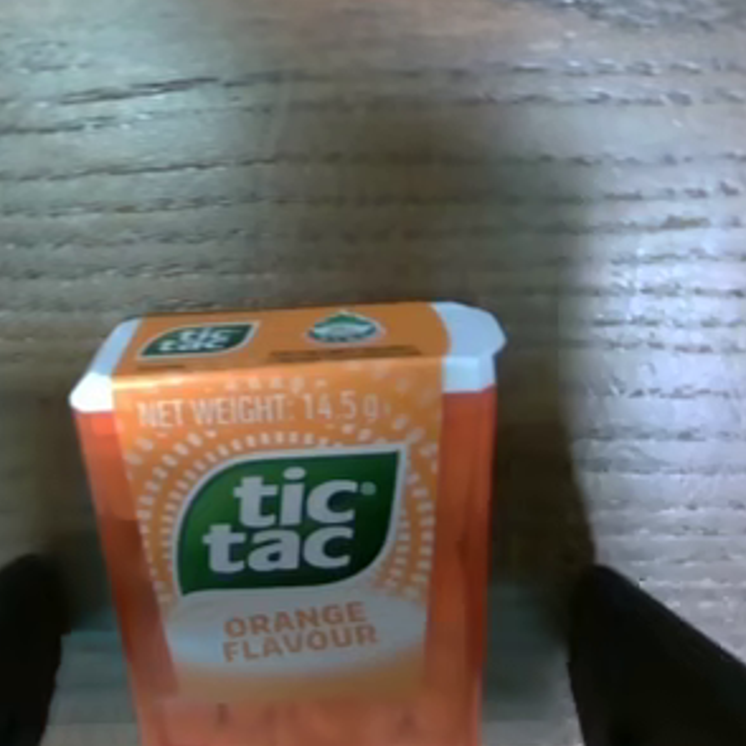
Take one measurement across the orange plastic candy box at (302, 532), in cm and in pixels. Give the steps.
Actual size ≈ 3.6 cm
Endpoints: (100, 532), (485, 532)
Size in the image = 485 - 100 = 385 px
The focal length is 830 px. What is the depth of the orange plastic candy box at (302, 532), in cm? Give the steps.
Depth = focal length · actual size / size in the image = 830 · 3.6 / 385 = 7.8 cm
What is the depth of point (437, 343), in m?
0.074
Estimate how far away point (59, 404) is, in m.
0.089
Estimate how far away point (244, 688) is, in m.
0.084
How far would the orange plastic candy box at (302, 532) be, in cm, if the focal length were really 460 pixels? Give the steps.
Depth = focal length · actual size / size in the image = 460 · 3.6 / 385 = 4.3 cm
